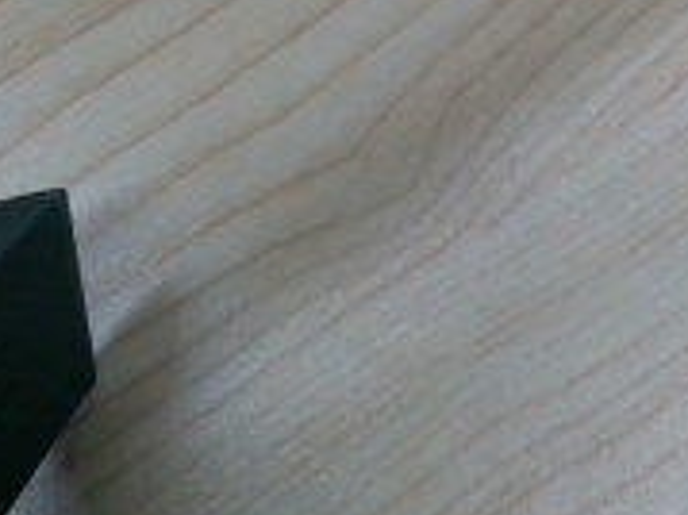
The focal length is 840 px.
Find the distance between the point at (370, 240) and the camera. Answer in mm. -> around 76 millimetres
Along the viewing direction, how far away is the point at (86, 40) in mm? -> around 87 millimetres
what is distance of the point at (674, 5) to the camera
Answer in mm. -> around 83 millimetres
